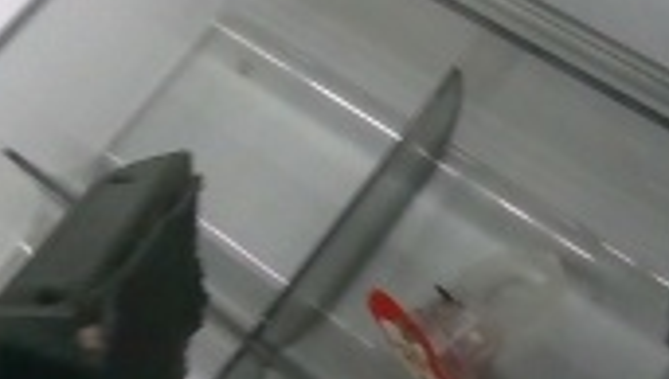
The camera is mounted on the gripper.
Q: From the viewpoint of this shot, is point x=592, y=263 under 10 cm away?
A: no
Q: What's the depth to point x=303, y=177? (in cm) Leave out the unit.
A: 17.3
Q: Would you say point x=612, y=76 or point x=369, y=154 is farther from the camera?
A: point x=369, y=154
